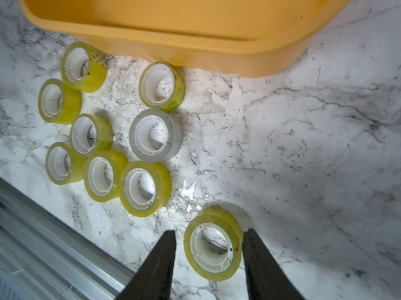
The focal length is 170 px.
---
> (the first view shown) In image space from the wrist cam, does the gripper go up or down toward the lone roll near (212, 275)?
down
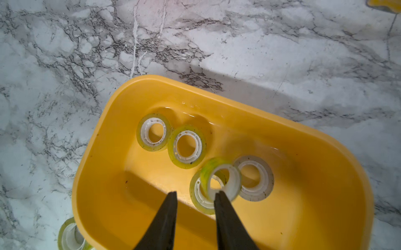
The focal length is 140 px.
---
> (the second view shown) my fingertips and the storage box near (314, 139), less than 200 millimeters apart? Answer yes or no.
Yes.
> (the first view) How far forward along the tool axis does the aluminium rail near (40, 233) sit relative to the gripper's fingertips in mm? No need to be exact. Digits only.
84
